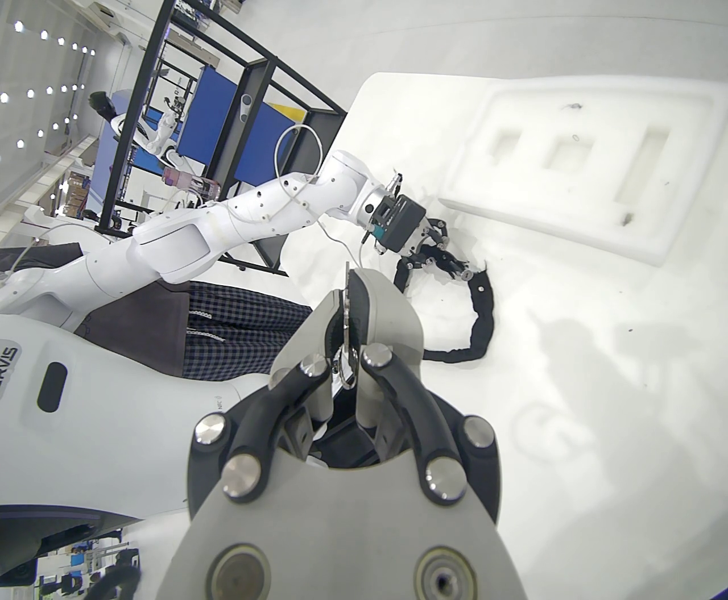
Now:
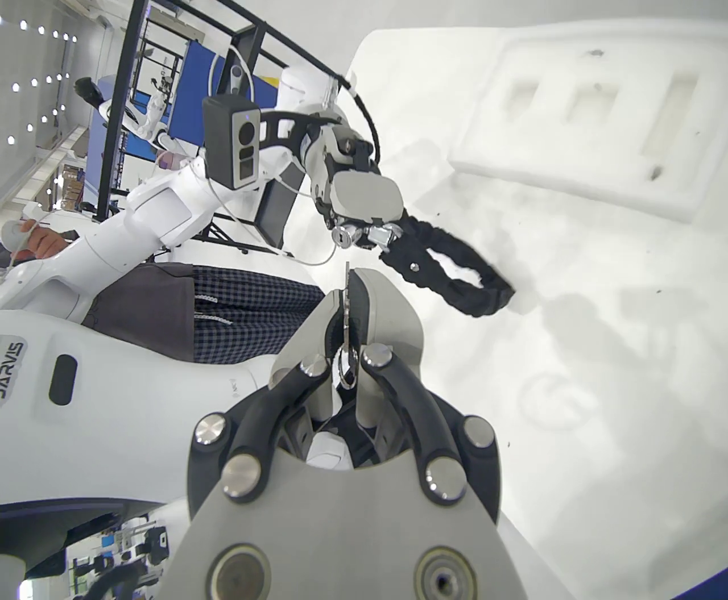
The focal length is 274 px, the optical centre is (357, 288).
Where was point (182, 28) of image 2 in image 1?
[199, 52]
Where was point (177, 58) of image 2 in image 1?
[191, 80]
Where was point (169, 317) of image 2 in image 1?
[161, 330]
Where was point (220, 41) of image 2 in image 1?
[234, 69]
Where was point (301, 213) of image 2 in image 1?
[299, 237]
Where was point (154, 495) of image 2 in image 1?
[131, 509]
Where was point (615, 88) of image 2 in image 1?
[591, 139]
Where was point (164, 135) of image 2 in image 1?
[172, 152]
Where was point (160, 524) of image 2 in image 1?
[133, 545]
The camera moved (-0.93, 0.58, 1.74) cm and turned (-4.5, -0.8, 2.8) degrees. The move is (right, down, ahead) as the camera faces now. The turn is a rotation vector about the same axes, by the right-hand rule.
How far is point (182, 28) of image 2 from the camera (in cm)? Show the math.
In image 1: (199, 52)
Lens distortion: too large to triangulate
Estimated depth ≈ 352.0 cm
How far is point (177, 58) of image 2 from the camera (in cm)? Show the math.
In image 1: (191, 80)
Lens distortion: too large to triangulate
Estimated depth ≈ 317.0 cm
